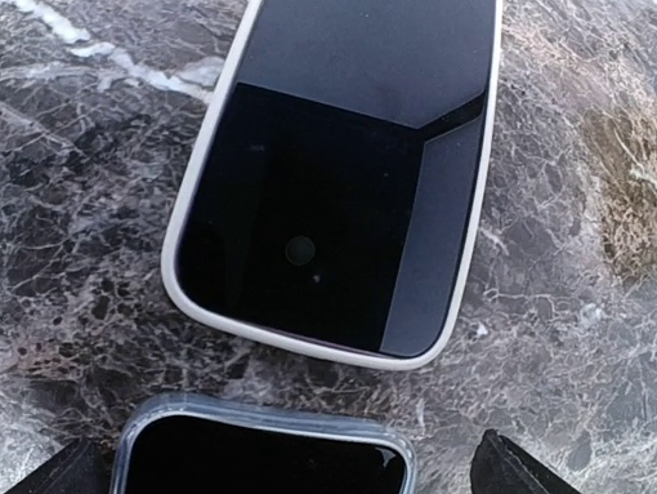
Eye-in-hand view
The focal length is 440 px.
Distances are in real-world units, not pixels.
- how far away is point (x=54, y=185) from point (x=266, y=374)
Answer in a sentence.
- The 3D distance between point (x=266, y=374) and point (x=54, y=185) comes to 71 mm.
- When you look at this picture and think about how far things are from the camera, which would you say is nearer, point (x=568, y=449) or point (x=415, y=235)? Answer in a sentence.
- Depth-wise, of point (x=568, y=449) and point (x=415, y=235), the nearer is point (x=415, y=235).
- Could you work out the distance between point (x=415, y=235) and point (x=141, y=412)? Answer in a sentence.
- Point (x=141, y=412) lies at a distance from point (x=415, y=235) of about 81 mm.
